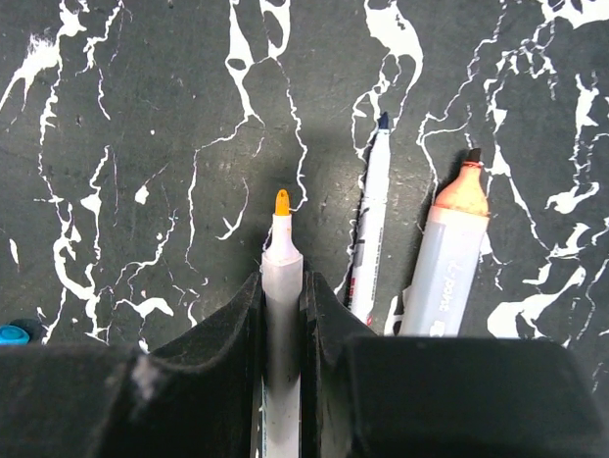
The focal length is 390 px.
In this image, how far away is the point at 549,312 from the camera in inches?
6.69

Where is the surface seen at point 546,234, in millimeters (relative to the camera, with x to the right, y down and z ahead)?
(106, 3, 166)

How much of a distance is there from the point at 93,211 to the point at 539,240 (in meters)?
0.19

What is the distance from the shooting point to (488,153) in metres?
0.16

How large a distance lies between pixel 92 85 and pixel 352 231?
0.12m

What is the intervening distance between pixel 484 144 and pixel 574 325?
3.63 inches

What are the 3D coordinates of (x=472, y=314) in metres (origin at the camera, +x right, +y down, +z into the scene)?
(0.075, 0.038, 0.169)

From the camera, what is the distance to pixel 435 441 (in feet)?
0.10

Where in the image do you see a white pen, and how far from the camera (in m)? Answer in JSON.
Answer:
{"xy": [282, 261], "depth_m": 0.123}

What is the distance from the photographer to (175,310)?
16.6 centimetres

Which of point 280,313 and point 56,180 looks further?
point 56,180

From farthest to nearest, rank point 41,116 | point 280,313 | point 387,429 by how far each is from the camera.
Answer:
point 41,116 > point 280,313 > point 387,429

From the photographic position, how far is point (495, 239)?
16.5cm

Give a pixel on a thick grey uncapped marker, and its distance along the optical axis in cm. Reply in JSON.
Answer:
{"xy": [445, 256], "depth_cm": 15.3}

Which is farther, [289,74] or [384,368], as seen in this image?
[289,74]

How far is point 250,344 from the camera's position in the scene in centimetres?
8.3

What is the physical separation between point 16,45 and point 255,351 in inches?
6.11

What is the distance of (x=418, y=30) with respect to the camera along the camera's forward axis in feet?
0.51

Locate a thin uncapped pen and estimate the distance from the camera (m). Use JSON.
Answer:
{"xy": [373, 217], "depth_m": 0.154}

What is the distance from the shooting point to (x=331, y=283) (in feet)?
0.55
